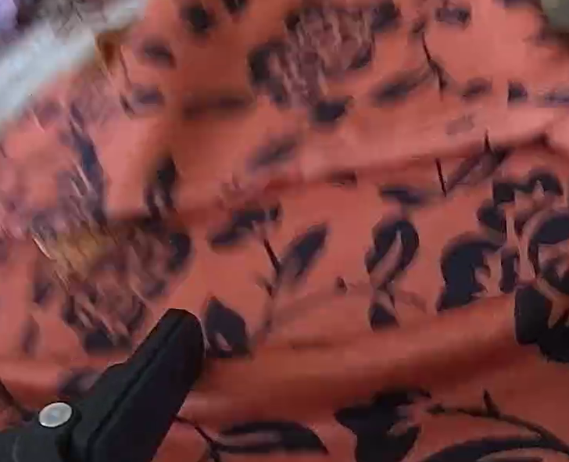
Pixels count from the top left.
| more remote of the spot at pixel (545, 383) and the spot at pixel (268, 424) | spot at pixel (268, 424) |
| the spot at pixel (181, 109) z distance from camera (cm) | 22 |
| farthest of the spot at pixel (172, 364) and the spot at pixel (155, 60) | spot at pixel (155, 60) |
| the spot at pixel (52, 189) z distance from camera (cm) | 26 |
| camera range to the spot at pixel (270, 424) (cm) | 11 |
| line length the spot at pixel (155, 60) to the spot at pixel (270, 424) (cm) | 18 |
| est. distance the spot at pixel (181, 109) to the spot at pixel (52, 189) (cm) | 10 |
